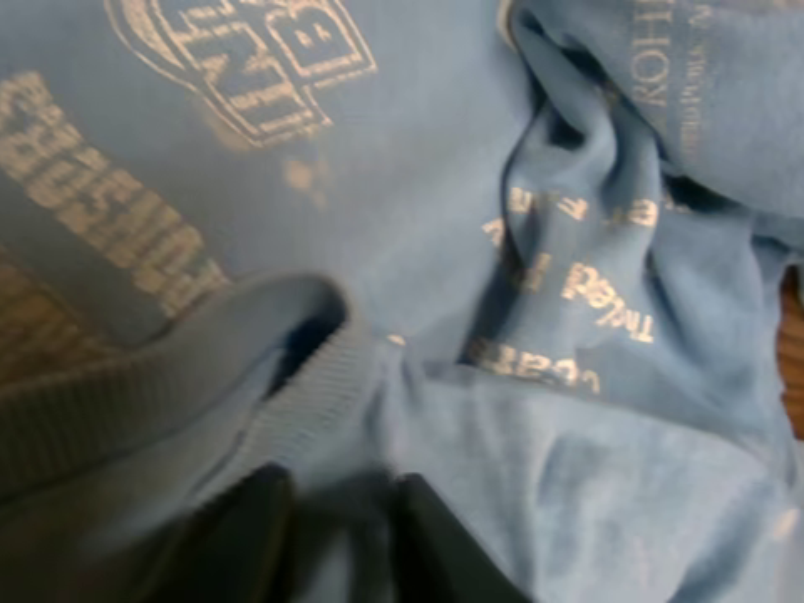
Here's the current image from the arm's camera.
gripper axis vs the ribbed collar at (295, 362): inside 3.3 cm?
Yes
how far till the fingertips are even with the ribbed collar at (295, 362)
About 18 mm
